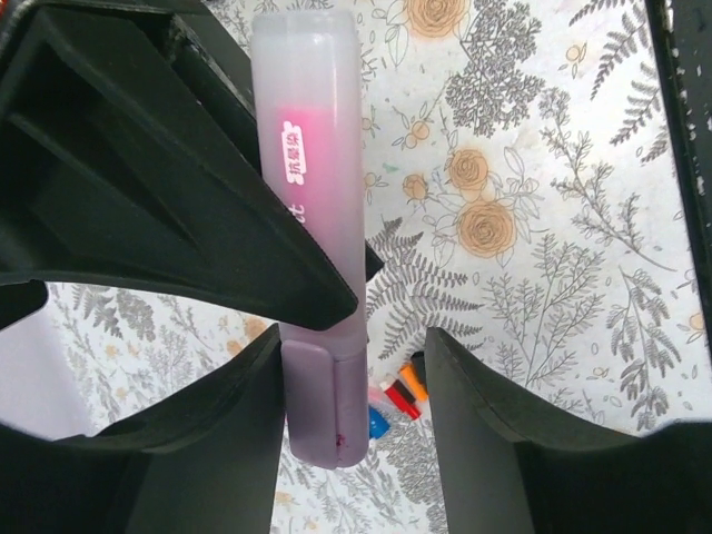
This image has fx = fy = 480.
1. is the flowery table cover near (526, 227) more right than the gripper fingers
Yes
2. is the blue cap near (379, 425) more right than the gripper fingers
Yes
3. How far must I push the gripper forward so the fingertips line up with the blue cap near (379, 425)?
7.8 cm
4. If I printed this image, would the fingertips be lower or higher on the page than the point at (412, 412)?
Higher
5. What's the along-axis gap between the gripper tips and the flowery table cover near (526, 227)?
14.1 cm
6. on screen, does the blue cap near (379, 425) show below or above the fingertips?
Below
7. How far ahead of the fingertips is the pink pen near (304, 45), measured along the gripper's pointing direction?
1.0 cm
